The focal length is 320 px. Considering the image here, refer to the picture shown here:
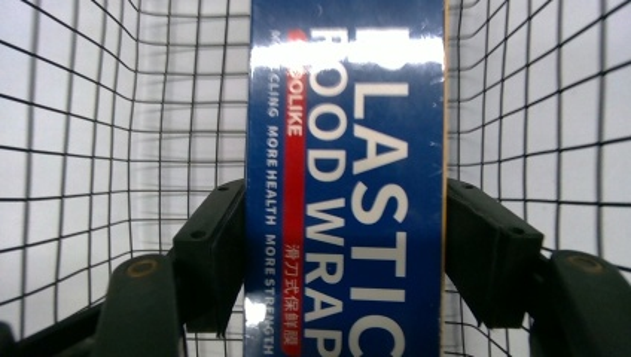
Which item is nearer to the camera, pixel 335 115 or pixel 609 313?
pixel 609 313

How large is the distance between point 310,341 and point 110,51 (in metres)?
0.156

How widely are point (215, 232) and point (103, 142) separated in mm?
119

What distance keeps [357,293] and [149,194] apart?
11.6cm

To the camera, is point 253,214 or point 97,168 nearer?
point 253,214

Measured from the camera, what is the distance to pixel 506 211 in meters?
0.071

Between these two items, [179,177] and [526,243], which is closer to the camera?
[526,243]

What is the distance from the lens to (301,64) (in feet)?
0.238

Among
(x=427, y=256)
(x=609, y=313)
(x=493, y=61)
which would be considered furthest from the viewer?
(x=493, y=61)

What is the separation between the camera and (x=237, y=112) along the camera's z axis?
14.5 centimetres

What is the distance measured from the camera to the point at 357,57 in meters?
0.072

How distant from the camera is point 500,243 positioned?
0.064 meters

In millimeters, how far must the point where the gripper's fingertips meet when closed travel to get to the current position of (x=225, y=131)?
65

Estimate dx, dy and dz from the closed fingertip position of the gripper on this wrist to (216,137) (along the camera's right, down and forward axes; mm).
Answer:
(-53, -25, 33)

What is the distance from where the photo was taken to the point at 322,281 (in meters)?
0.072

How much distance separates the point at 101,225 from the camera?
150 mm

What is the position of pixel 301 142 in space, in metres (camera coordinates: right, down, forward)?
(-0.003, -0.008, 0.072)

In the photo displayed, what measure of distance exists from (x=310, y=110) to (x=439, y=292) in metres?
0.049

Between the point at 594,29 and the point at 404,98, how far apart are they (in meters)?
0.122

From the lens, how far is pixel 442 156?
0.070 m

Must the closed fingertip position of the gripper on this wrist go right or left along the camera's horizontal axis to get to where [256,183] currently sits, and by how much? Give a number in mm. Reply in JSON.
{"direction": "left", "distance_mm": 22}

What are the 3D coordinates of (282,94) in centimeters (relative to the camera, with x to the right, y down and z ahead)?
(-0.7, -1.9, 7.3)

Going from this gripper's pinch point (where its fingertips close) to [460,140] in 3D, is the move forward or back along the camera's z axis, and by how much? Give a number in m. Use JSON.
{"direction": "forward", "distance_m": 0.024}

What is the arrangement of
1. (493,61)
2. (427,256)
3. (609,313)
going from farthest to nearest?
(493,61)
(427,256)
(609,313)

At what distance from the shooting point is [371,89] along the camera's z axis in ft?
0.235

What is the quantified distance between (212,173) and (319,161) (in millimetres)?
87

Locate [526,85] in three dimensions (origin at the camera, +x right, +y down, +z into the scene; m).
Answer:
(0.088, -0.039, 0.135)
